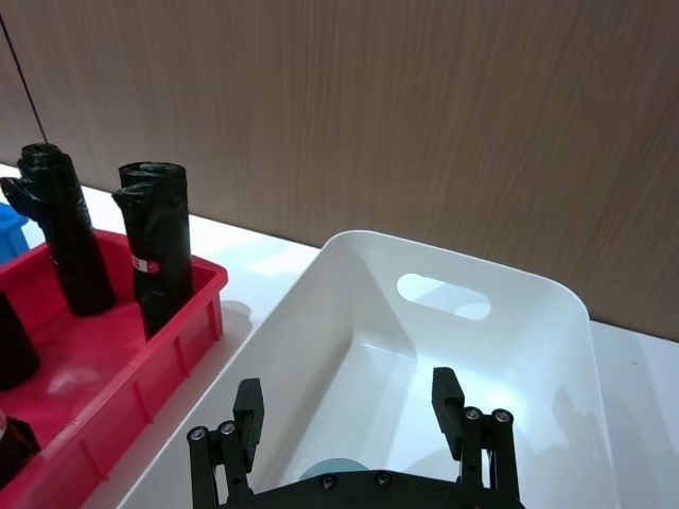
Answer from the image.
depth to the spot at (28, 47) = 51.0 cm
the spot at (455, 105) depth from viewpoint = 37.8 cm
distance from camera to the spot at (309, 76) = 41.3 cm
